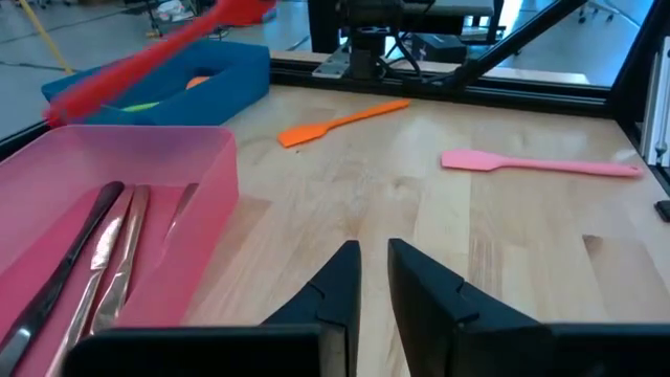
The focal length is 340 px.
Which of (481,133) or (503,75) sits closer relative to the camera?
(481,133)

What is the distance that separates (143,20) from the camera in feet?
15.34

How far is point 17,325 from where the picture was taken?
0.774ft

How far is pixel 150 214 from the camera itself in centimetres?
32.8

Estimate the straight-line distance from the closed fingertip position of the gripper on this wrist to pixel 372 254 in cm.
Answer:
17.8

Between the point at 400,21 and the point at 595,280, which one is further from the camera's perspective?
the point at 400,21

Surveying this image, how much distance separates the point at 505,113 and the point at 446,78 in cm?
10.0

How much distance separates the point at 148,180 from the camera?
361mm

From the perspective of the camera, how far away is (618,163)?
37.6 cm

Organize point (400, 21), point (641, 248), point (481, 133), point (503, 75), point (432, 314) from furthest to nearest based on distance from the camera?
point (503, 75)
point (400, 21)
point (481, 133)
point (641, 248)
point (432, 314)

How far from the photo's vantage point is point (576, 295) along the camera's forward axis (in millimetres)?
246

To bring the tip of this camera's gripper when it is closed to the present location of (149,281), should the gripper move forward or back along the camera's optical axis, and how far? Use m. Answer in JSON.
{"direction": "forward", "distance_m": 0.083}

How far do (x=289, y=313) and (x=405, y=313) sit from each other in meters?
0.04

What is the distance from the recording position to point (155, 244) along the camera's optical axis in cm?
29.7

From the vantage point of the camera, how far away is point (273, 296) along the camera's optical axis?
0.25m

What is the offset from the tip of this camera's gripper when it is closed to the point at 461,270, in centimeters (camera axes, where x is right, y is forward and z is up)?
(8.8, 15.8, -4.3)

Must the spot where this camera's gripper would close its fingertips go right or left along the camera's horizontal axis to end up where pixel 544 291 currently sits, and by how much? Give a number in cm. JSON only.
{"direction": "right", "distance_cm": 14.4}

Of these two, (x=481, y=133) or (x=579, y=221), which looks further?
(x=481, y=133)

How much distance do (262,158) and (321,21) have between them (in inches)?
24.02

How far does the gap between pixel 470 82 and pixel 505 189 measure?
0.21m

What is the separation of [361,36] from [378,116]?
5.60 inches

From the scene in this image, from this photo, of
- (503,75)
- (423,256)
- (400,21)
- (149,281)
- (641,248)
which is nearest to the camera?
(423,256)

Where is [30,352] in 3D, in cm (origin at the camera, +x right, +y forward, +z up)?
(-20.4, 22.3, -10.6)

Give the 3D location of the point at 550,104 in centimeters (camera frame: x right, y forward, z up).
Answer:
(29.7, 47.0, 12.3)

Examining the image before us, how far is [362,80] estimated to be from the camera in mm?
543

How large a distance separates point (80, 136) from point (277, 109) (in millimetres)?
251

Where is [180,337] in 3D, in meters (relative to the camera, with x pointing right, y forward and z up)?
(-0.016, 0.035, -0.015)
